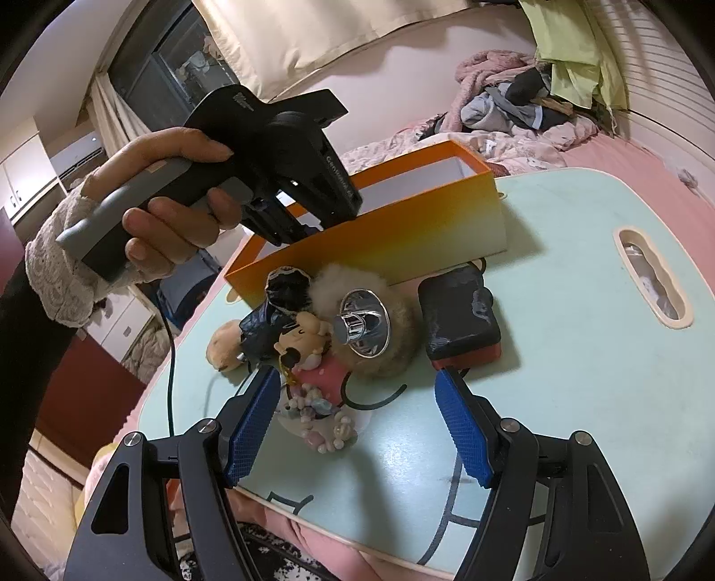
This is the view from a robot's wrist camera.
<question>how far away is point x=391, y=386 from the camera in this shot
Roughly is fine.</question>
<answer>Looks like 16 centimetres.</answer>
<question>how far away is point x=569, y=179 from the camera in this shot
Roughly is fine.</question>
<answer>Looks like 21 centimetres.</answer>
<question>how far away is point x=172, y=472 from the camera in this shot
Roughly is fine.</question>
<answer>Looks like 6 centimetres.</answer>
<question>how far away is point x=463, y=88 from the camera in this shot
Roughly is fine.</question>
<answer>Looks like 72 centimetres.</answer>
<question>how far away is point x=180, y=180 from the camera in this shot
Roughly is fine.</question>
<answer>Looks like 11 centimetres.</answer>
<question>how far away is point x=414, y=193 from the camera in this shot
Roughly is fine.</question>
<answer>Looks like 27 centimetres.</answer>
